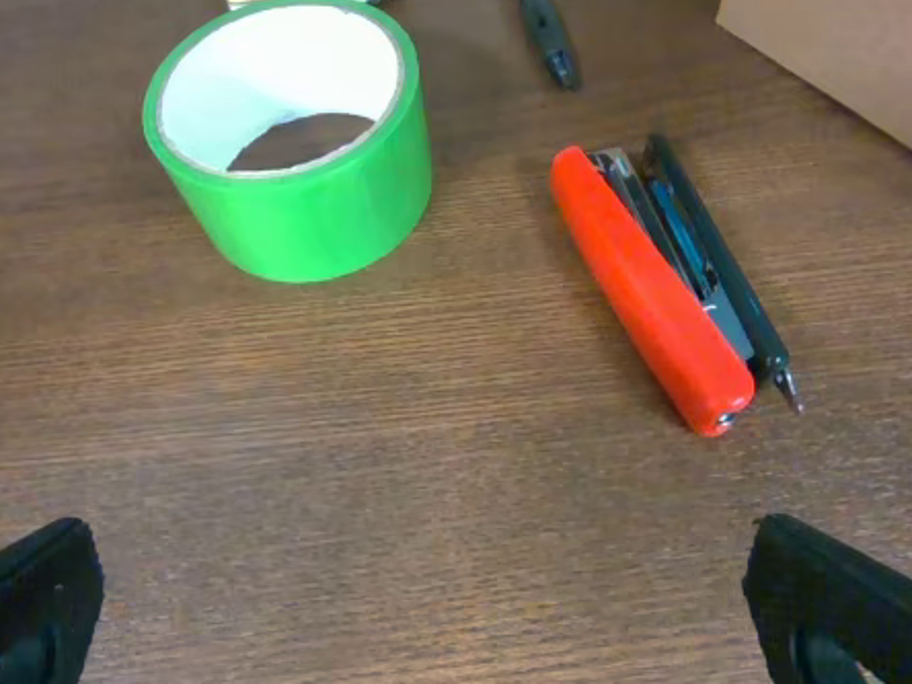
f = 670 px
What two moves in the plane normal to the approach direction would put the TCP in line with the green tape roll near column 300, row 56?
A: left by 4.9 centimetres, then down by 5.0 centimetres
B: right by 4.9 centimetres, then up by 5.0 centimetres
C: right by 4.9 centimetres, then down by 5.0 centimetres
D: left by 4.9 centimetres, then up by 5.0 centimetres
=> D
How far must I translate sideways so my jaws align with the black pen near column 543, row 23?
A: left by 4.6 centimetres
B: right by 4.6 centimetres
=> B
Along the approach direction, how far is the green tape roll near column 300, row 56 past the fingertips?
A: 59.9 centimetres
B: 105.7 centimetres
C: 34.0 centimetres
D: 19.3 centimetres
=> D
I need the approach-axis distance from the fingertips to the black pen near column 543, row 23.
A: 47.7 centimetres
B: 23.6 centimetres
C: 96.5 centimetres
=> B
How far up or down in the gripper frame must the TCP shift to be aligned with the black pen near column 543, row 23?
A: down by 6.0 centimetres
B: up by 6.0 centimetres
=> B
